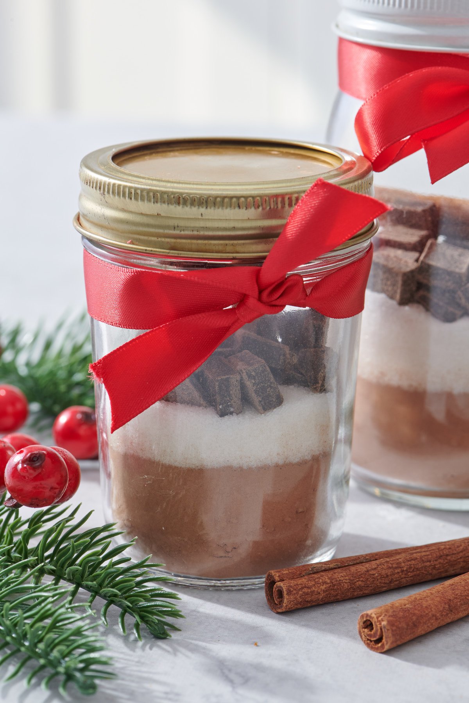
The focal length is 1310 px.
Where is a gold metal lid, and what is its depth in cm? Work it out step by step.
Pixel: (206, 193)
Edge pixels: (80, 206), (371, 176)
Apparent size = √((371 − 80)² + (206 − 176)²) = 293 px
Real size ≈ 7.3 cm
Distance from the camera = focal length × real size / apparent size = 1310 × 7.3 / 293 = 32.6 cm
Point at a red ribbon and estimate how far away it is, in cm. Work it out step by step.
Pixel: (221, 299)
Edge pixels: (90, 365), (386, 209)
Apparent size = √((386 − 90)² + (365 − 209)²) = 335 px
Real size ≈ 8.3 cm
Distance from the camera = focal length × real size / apparent size = 1310 × 8.3 / 335 = 32.5 cm
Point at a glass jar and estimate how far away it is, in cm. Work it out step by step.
Pixel: (254, 389)
Edge pixels: (208, 143), (247, 586)
Apparent size = √((247 − 208)² + (586 − 143)²) = 445 px
Real size ≈ 11.5 cm
Distance from the camera = focal length × real size / apparent size = 1310 × 11.5 / 445 = 33.9 cm
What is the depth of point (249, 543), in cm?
34.5
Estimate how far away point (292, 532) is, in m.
0.350
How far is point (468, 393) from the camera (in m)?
0.389
